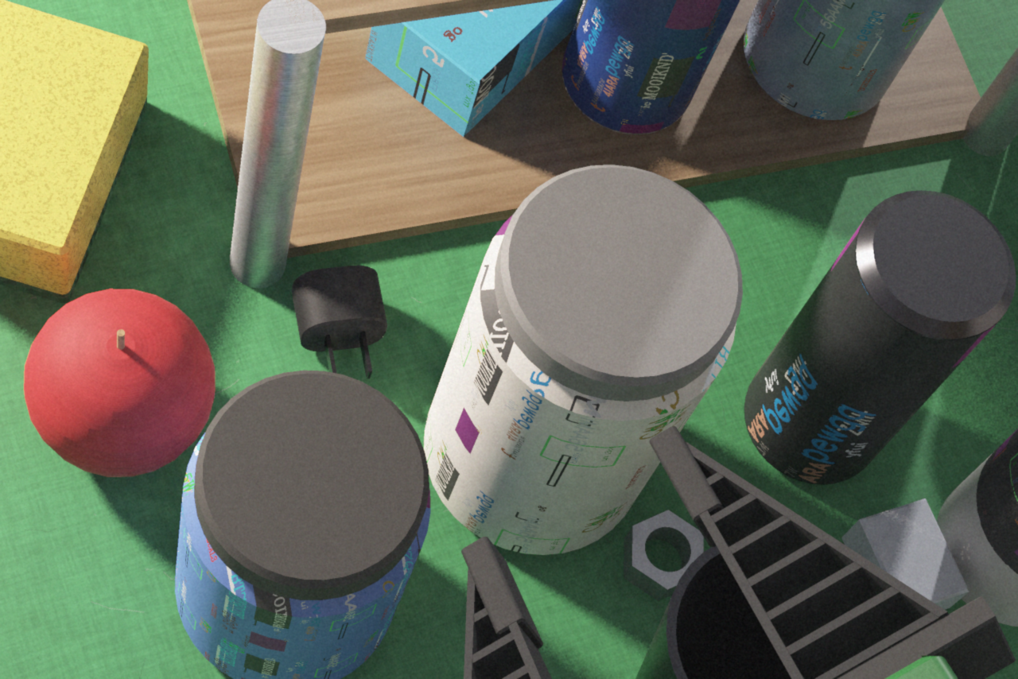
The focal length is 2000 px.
**Hey, how wide's the can near (x=879, y=335) in centimetres? Just the number.**
5.2

**Seen from the camera, which is farther off, the jar near (x=300, y=527) or the block near (x=910, y=551)?**
block

